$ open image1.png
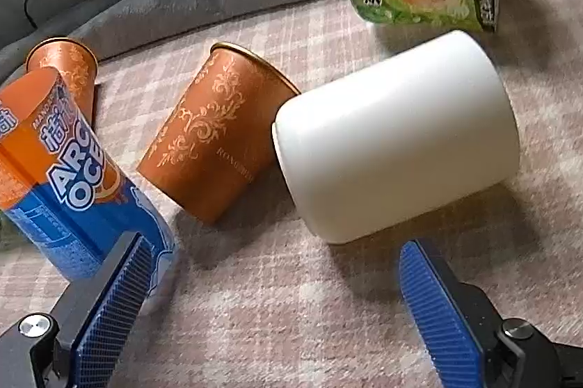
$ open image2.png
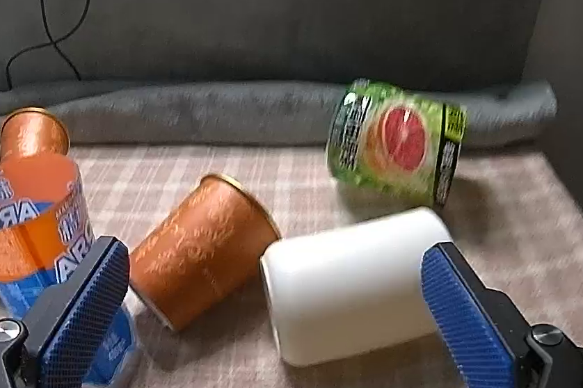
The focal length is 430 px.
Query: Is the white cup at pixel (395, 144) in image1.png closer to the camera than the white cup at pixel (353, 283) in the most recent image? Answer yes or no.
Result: Yes.
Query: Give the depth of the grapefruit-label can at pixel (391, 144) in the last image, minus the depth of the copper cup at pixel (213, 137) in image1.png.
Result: 8.1 centimeters.
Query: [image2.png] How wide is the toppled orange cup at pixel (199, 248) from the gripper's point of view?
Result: 6.1 centimeters.
